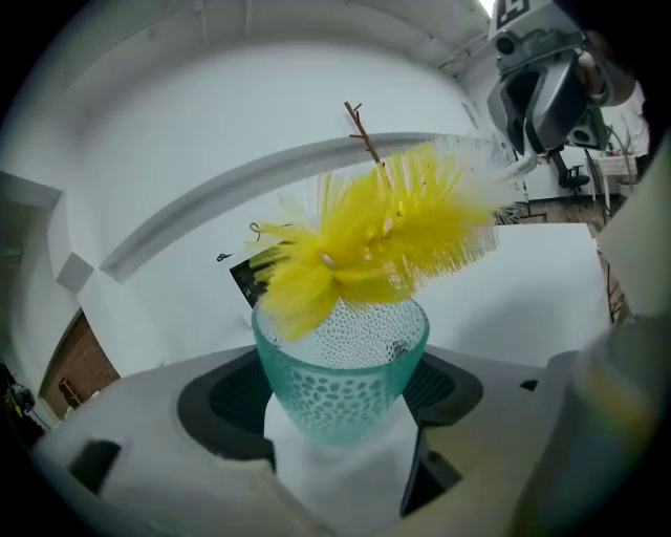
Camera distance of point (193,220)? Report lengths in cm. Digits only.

74.9

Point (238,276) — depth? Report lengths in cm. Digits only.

45.9

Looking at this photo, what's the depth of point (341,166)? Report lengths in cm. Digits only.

103.0

